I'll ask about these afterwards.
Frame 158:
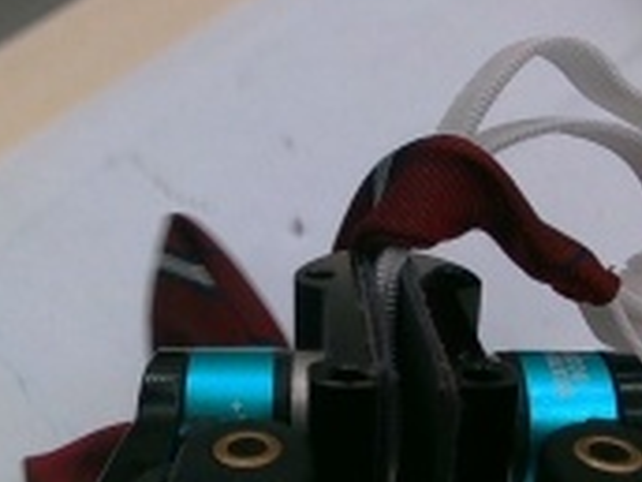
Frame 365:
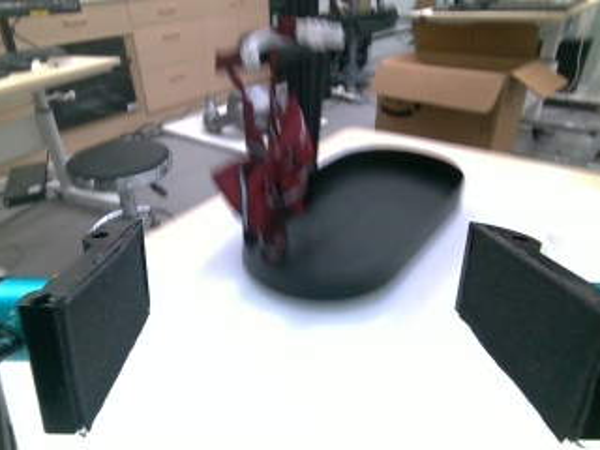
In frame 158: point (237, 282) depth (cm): 24
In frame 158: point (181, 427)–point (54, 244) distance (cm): 19
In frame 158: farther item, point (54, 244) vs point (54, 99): point (54, 99)
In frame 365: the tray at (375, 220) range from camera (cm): 45
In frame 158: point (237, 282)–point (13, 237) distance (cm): 8
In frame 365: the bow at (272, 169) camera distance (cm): 33
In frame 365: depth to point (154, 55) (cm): 265
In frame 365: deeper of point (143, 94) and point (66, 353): point (143, 94)
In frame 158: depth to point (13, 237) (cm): 26
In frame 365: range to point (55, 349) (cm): 6
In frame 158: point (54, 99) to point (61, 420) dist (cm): 14
